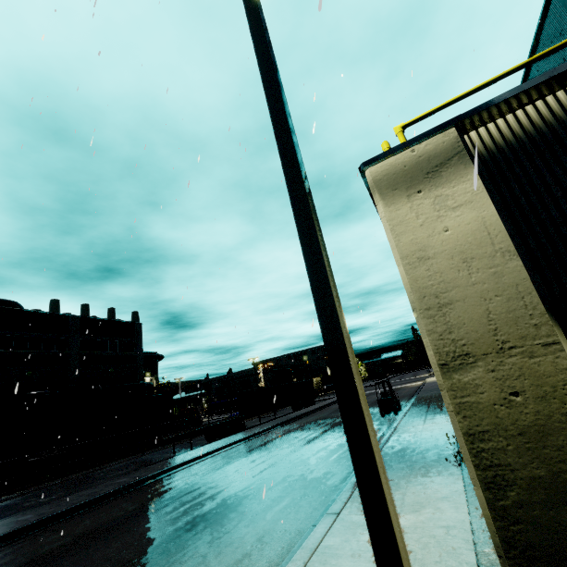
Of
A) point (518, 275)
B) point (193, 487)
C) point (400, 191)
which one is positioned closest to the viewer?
point (518, 275)

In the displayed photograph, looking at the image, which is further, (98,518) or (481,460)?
(98,518)

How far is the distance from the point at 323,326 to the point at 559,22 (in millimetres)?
17632

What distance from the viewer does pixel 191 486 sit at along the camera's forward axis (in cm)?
1217

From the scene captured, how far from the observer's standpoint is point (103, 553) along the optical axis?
7.50m

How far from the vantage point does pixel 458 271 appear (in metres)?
2.72

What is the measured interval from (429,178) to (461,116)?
2.17ft

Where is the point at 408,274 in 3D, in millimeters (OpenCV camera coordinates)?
(1240, -96, 2919)

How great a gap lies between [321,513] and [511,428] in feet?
21.2

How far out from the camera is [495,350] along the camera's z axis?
2.47m

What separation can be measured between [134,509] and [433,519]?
10541 millimetres

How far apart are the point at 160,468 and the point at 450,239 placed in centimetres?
1918

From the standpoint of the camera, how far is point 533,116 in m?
2.90

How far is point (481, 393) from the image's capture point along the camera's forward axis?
96.2 inches

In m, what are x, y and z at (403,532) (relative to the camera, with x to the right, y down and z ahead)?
(2.12, 4.36, 5.13)

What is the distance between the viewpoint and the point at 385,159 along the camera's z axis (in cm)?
328

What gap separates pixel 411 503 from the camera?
6132mm

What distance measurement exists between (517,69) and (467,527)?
683cm

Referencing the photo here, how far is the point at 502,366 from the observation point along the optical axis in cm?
242

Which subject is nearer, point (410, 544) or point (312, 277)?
point (312, 277)

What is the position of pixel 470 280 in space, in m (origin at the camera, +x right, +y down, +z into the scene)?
(1.69, -0.03, 2.66)

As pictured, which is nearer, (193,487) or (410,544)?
(410,544)

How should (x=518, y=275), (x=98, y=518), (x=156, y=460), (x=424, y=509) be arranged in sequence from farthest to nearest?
1. (x=156, y=460)
2. (x=98, y=518)
3. (x=424, y=509)
4. (x=518, y=275)
